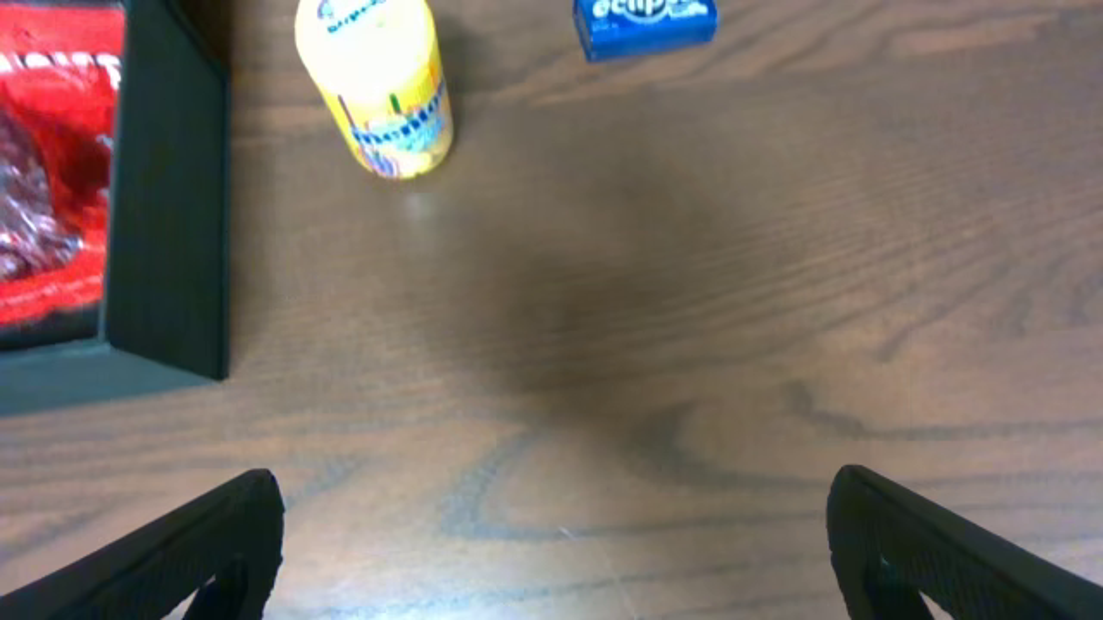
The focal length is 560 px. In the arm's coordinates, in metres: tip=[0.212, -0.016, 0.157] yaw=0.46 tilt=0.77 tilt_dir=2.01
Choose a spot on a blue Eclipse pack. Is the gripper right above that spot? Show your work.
Blue Eclipse pack: at (641, 37)
Going straight down, the gripper lands at: (537, 507)
Offset right in the picture ≈ 0.055 m
Offset up in the picture ≈ 0.252 m
Picture right, in the arm's axes = (cos(yaw), sin(yaw)) = (cos(0.46), sin(0.46)) = (0.896, 0.444)
Picture up, in the arm's axes = (-sin(yaw), cos(yaw)) = (-0.444, 0.896)
Move = offset right × picture right + offset up × picture up = 0.055 × (0.896, 0.444) + 0.252 × (-0.444, 0.896) = (-0.063, 0.250) m
Target = tip + move = (0.212, -0.016) + (-0.063, 0.250) = (0.149, 0.234) m
Distance to move = √((-0.063)² + 0.250²) = 0.258 m
Lined up (within 0.02 m)? 0.258 ≥ 0.02, so no
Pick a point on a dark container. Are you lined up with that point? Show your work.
Dark container: at (150, 347)
Going straight down, the gripper lands at: (537, 507)
Offset right in the picture ≈ -0.148 m
Offset up in the picture ≈ 0.057 m
Picture right, in the arm's axes = (cos(yaw), sin(yaw)) = (cos(0.46), sin(0.46)) = (0.896, 0.444)
Picture up, in the arm's axes = (-sin(yaw), cos(yaw)) = (-0.444, 0.896)
Move = offset right × picture right + offset up × picture up = -0.148 × (0.896, 0.444) + 0.057 × (-0.444, 0.896) = (-0.158, -0.015) m
Target = tip + move = (0.212, -0.016) + (-0.158, -0.015) = (0.054, -0.031) m
Distance to move = √((-0.158)² + (-0.015)²) = 0.159 m
Lined up (within 0.02 m)? 0.159 ≥ 0.02, so no
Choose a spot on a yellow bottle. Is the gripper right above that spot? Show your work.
Yellow bottle: at (366, 40)
Going straight down, the gripper lands at: (537, 507)
Offset right in the picture ≈ -0.070 m
Offset up in the picture ≈ 0.172 m
Picture right, in the arm's axes = (cos(yaw), sin(yaw)) = (cos(0.46), sin(0.46)) = (0.896, 0.444)
Picture up, in the arm's axes = (-sin(yaw), cos(yaw)) = (-0.444, 0.896)
Move = offset right × picture right + offset up × picture up = -0.070 × (0.896, 0.444) + 0.172 × (-0.444, 0.896) = (-0.139, 0.123) m
Target = tip + move = (0.212, -0.016) + (-0.139, 0.123) = (0.073, 0.107) m
Distance to move = √((-0.139)² + 0.123²) = 0.186 m
Lined up (within 0.02 m)? 0.186 ≥ 0.02, so no
